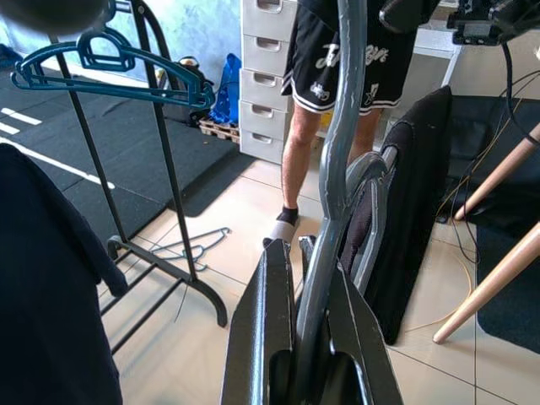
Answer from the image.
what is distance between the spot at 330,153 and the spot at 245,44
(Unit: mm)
About 1511 millimetres, straight-line.
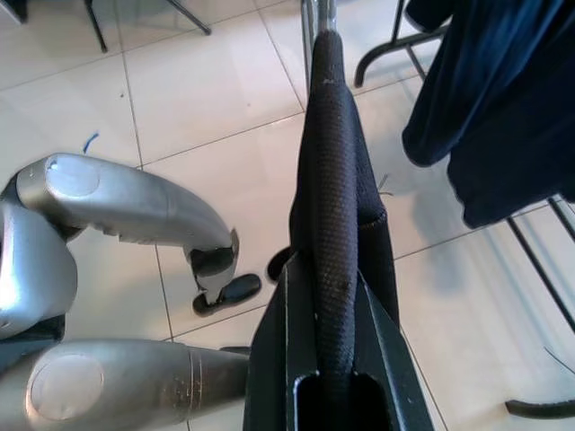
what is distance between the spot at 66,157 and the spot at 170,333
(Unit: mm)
About 549 millimetres, straight-line.
